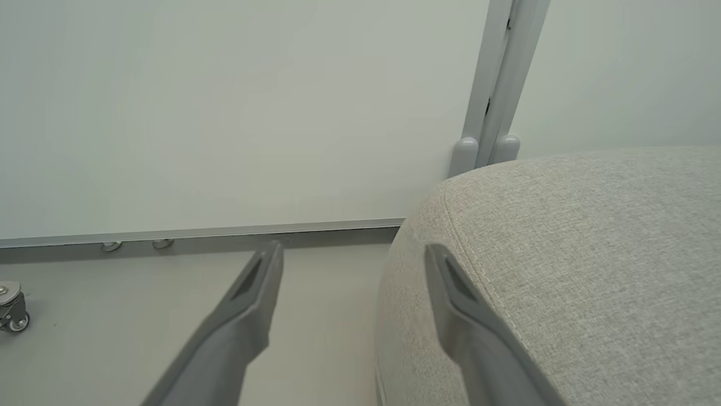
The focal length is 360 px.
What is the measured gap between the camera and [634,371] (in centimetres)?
15.5

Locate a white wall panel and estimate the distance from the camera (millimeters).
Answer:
[167,94], 485 millimeters

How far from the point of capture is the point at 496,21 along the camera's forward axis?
19.47 inches

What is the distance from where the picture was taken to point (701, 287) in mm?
181

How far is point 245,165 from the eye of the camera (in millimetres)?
566

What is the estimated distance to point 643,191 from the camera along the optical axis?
0.821ft

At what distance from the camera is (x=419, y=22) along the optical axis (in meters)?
0.482

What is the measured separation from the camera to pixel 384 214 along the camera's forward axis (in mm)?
660

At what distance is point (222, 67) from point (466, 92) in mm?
353

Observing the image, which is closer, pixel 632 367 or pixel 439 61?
pixel 632 367

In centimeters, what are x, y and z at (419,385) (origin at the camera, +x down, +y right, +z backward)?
(12.3, 4.0, -23.2)

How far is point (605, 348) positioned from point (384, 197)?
48.4 cm

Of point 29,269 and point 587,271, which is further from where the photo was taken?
point 29,269

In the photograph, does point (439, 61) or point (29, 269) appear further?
point (29, 269)

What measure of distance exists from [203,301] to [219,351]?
59.3 cm

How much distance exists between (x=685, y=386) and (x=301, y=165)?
0.512m

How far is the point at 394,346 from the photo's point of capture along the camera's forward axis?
29.3 cm

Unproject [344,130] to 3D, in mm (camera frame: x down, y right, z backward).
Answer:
(-112, -25, -554)
